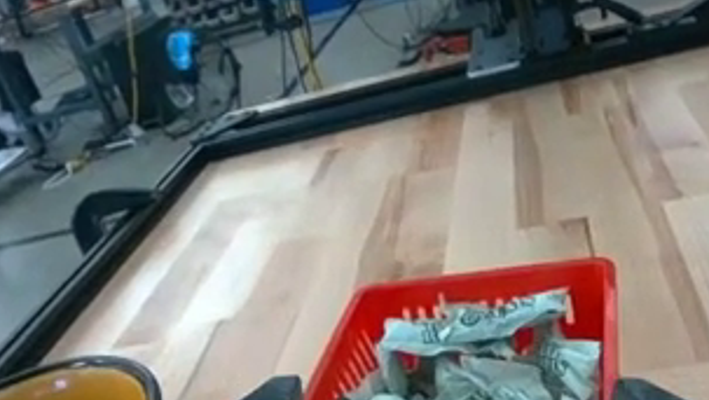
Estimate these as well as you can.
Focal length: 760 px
Q: Please give distance of the spot at pixel (649, 78) from the spot at pixel (92, 115). I need it in metres.
A: 3.56 metres
Q: How far off is the spot at pixel (649, 78) from whoever took this picture in metres?
A: 0.51 metres
Q: Camera distance of the spot at pixel (92, 171) in metres?
A: 3.23 metres
Q: Estimate depth: the spot at pixel (47, 101). I need it in metres.
A: 3.79 metres
Q: distance from camera to the spot at pixel (92, 115) in metres?
A: 3.75 metres
